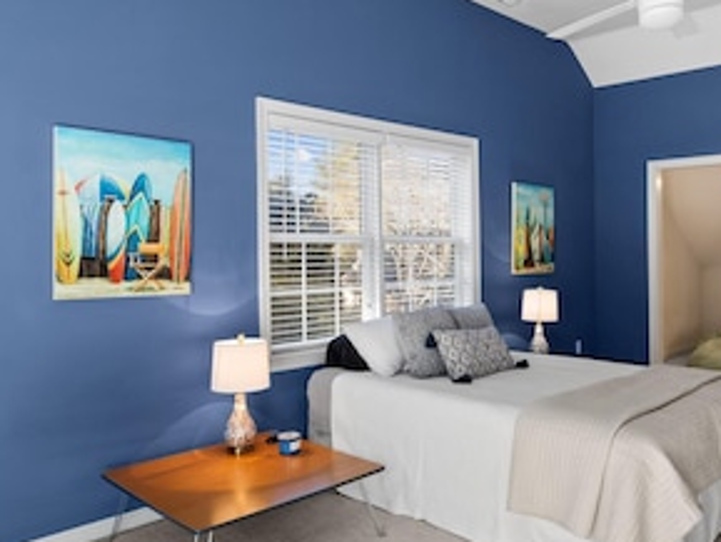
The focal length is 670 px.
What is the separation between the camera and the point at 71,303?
10.4 ft

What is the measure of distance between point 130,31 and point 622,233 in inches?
179

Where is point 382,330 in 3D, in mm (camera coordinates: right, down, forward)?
(157, 337, 3908)

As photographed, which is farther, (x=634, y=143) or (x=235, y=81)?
(x=634, y=143)

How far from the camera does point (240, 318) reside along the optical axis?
374 cm

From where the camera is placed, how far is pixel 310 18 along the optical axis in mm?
3997

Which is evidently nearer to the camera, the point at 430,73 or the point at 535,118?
the point at 430,73

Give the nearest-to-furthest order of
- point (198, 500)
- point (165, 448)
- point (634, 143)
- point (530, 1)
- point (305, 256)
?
point (198, 500)
point (165, 448)
point (305, 256)
point (530, 1)
point (634, 143)

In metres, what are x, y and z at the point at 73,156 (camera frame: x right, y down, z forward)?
(-1.26, -0.53, 3.14)

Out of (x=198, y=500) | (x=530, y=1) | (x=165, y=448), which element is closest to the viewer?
(x=198, y=500)

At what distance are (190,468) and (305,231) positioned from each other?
1542 mm

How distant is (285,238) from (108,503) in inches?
63.1

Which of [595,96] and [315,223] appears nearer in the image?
[315,223]

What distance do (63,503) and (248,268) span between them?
4.52 ft

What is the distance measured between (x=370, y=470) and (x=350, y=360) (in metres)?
1.01

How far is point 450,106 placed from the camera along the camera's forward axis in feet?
15.9

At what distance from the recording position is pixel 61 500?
318cm

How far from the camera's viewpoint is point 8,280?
9.85ft

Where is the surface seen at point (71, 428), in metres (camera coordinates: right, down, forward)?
(-1.26, 0.69, 3.19)

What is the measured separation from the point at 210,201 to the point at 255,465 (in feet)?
4.50

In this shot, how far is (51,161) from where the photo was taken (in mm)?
3088

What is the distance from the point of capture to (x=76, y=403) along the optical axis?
3197 millimetres

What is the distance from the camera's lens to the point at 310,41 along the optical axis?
4003mm
